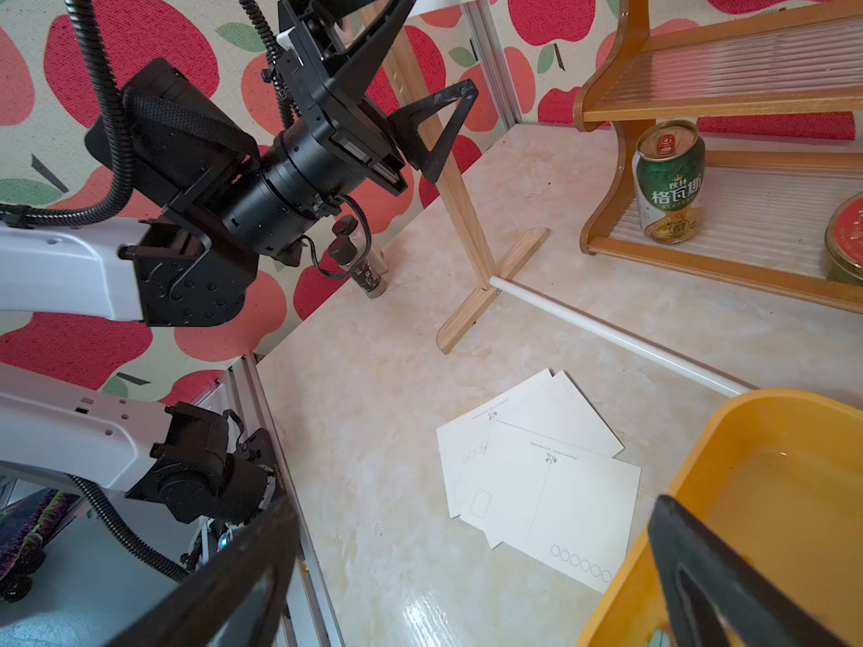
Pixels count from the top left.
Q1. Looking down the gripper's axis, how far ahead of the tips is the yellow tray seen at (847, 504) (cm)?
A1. 10.0 cm

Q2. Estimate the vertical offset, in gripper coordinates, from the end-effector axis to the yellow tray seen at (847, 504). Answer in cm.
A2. down: 12.4 cm

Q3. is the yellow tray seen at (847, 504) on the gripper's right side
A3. yes

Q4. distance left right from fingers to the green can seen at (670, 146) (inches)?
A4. right: 7.5 in

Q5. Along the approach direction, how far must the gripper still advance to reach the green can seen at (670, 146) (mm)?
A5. 320 mm

